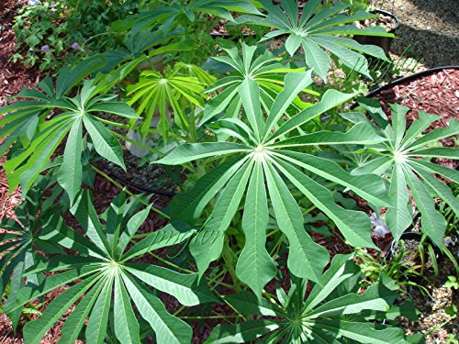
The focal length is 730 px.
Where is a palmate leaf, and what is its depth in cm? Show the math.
Location: (278, 179)
Opposite edges: (192, 252), (366, 124)
Size in pixels = √((366 − 192)² + (252 − 124)²) = 216 px
True size ≈ 29.2 cm
Distance = focal length × true size ÷ size in pixels = 730 × 29.2 ÷ 216 = 98.7 cm
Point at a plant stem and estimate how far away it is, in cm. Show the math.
Location: (128, 192)
Opposite edges: (91, 166), (170, 218)
Size in pixels = √((170 − 91)² + (218 − 166)²) = 95 px
True size ≈ 15.4 cm
Distance = focal length × true size ÷ size in pixels = 730 × 15.4 ÷ 95 = 118.3 cm
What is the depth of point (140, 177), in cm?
160.2
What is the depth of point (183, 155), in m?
0.975
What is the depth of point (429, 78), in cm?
168.1
